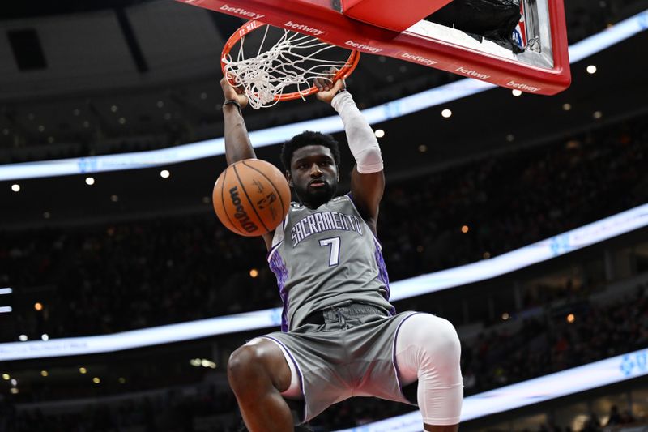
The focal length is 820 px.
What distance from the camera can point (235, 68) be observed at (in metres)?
5.11

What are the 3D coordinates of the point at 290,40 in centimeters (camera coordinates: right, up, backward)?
(-22, 114, -535)

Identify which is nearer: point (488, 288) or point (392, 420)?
point (392, 420)

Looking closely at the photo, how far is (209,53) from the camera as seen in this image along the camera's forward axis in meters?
19.9

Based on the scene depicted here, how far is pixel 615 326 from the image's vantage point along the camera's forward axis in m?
15.3

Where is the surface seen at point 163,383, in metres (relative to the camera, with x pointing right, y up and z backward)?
(-3.64, -3.80, -18.66)

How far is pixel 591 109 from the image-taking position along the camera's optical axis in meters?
19.9

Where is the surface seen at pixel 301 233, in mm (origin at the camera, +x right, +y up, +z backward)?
(-109, -83, -4023)

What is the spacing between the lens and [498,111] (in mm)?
19891

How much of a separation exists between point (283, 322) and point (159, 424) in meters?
14.0

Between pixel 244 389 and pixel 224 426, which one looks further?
pixel 224 426

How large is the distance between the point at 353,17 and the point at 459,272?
46.3ft

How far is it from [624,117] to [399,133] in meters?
5.35

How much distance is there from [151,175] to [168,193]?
168 cm

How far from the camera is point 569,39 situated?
17500 millimetres

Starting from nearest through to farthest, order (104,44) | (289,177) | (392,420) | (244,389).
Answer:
1. (244,389)
2. (289,177)
3. (392,420)
4. (104,44)

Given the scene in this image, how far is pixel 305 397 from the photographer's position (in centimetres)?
347

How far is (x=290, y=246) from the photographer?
13.2 feet

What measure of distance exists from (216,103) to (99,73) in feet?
9.64

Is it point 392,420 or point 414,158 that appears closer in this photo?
point 392,420

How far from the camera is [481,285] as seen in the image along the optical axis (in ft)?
61.8

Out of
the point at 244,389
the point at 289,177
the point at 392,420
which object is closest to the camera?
the point at 244,389

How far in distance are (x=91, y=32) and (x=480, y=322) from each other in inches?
441
